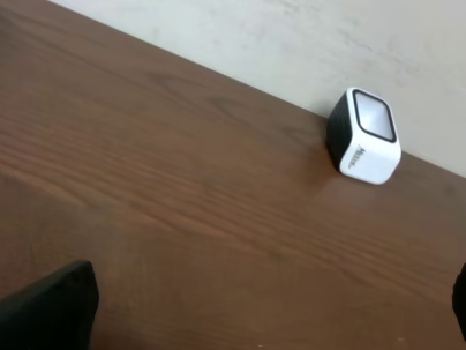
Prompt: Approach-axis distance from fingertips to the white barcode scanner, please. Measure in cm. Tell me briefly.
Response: 38.8 cm along the approach axis.

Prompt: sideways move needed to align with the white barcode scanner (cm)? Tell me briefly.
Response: It's 11.9 cm to the right.

